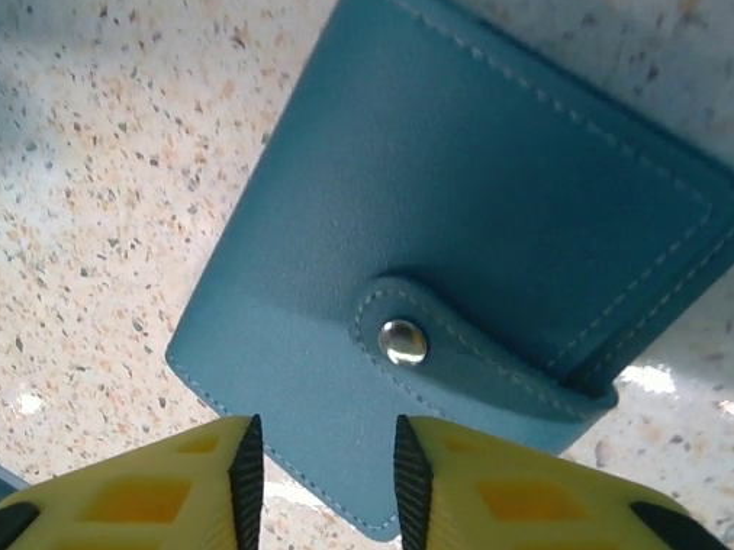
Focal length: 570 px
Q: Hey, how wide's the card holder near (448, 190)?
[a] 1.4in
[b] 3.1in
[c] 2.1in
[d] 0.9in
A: [b]
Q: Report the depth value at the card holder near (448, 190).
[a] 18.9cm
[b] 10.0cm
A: [b]
